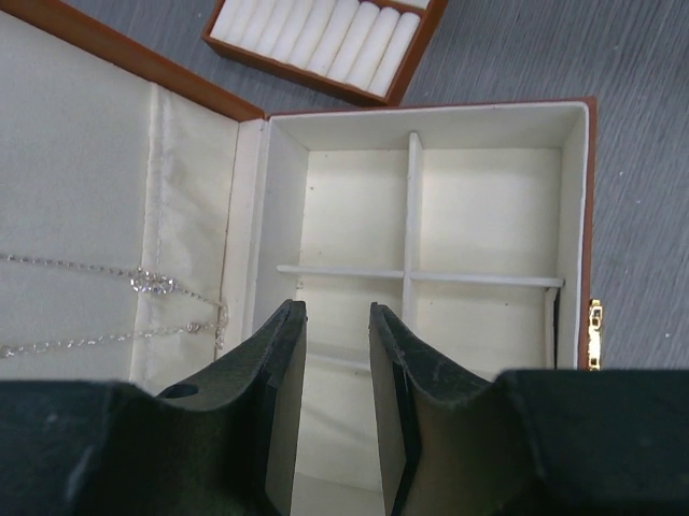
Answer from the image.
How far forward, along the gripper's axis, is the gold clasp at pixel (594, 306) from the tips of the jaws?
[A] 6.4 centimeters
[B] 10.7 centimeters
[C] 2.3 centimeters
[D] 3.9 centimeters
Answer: C
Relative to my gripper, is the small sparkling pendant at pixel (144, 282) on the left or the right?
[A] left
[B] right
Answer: A
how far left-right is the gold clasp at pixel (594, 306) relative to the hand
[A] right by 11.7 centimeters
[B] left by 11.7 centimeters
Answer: A
